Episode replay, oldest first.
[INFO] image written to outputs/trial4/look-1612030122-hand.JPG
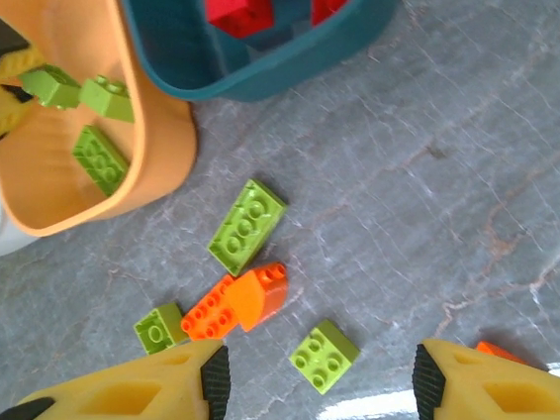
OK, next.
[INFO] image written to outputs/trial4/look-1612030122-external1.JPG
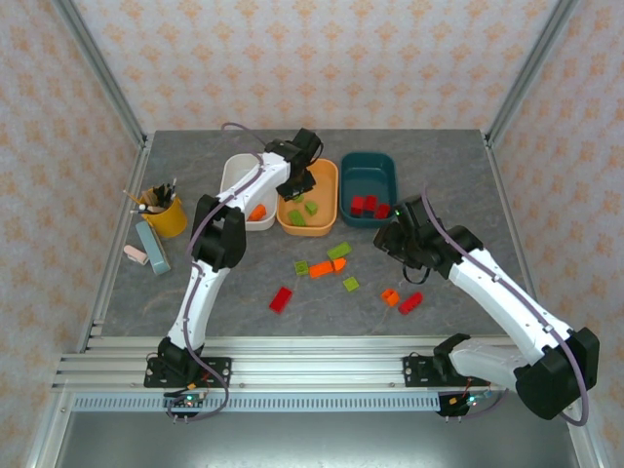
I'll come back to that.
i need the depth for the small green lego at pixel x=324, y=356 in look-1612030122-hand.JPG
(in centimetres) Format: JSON {"value_cm": 24.2}
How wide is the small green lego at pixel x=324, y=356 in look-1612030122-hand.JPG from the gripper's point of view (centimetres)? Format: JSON {"value_cm": 3.6}
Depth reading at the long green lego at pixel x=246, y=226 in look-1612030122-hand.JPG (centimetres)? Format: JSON {"value_cm": 27.4}
